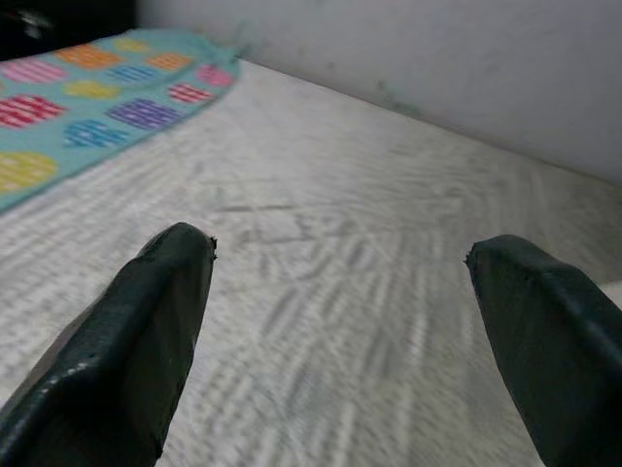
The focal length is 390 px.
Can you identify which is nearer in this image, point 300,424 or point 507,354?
point 507,354

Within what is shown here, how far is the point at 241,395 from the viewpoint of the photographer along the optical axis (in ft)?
1.544

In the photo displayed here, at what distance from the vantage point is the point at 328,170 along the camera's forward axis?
940 millimetres

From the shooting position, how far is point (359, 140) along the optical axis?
1114 mm

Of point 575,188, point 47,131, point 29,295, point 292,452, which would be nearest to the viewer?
point 292,452

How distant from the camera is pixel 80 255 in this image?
59.0 cm

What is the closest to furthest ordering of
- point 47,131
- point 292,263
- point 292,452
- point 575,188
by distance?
point 292,452, point 292,263, point 47,131, point 575,188

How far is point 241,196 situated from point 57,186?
0.322 m

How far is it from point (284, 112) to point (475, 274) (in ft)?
3.657

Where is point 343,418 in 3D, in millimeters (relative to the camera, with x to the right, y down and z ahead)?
(41, 228, 475)

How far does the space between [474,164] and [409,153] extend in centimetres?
20.7

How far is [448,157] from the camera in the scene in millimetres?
1165

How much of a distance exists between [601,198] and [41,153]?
4.687 feet

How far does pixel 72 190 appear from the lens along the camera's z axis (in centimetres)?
70.0

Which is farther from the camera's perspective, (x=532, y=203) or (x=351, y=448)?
(x=532, y=203)

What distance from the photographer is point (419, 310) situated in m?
0.647

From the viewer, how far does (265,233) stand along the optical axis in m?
0.713

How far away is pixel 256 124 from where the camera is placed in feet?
3.465

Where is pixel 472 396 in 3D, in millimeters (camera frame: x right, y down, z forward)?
(225, 229, 542)

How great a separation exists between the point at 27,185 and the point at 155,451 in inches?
30.41

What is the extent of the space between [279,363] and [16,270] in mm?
386

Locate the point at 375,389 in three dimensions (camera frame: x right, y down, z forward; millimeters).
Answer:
(86, 209, 515)

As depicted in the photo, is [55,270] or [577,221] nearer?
[55,270]
